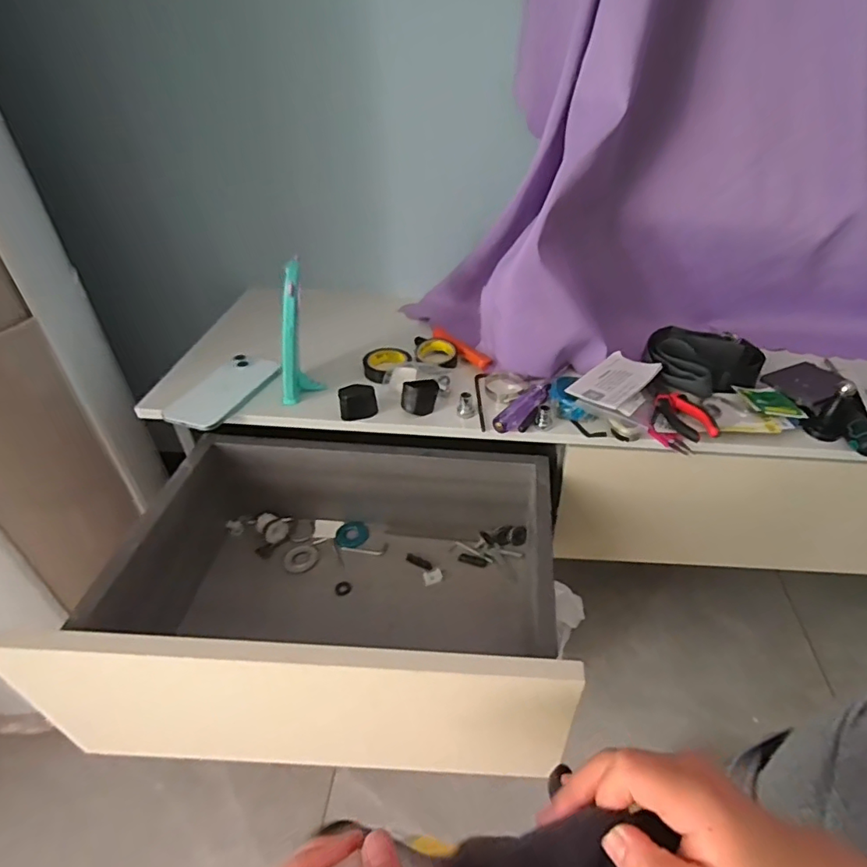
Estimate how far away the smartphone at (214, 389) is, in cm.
66.5
